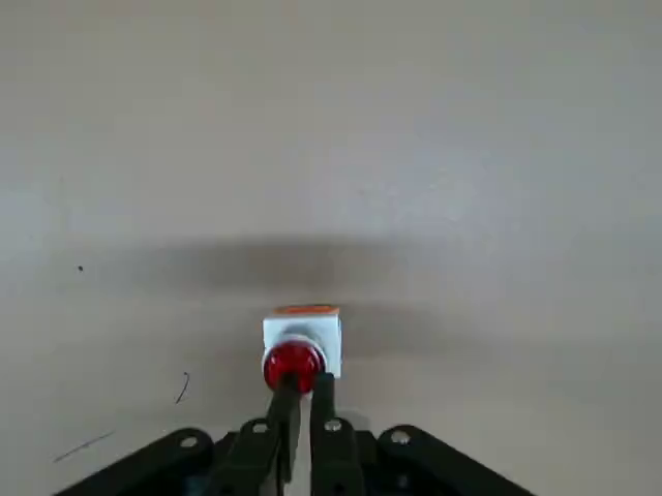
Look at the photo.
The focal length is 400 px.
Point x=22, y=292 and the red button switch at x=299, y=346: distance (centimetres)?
It's about 20.2 centimeters.
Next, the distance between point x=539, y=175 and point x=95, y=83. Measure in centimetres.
Estimated: 27.4 centimeters.
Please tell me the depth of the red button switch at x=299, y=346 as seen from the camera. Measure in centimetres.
16.7 centimeters.
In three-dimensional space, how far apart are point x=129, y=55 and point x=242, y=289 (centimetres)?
My estimate is 15.9 centimeters.
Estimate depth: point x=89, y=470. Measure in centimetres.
The depth is 25.3 centimeters.
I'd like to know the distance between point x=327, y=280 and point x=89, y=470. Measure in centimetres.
My estimate is 19.5 centimeters.
